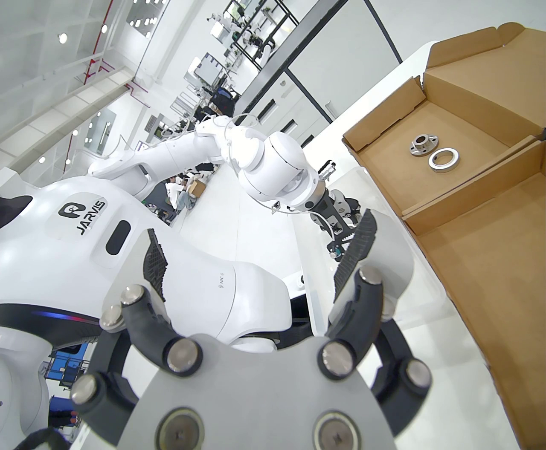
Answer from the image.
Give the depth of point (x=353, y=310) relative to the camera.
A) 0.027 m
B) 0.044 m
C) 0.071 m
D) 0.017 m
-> C) 0.071 m
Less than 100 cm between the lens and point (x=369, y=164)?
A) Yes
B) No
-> A) Yes
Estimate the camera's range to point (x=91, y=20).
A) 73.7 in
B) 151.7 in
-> B) 151.7 in
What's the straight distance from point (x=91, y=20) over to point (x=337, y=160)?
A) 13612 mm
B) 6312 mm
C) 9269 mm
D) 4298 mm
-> B) 6312 mm
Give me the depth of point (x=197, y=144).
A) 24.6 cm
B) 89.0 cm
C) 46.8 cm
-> C) 46.8 cm
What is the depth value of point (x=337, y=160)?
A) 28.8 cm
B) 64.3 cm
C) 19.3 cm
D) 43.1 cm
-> B) 64.3 cm
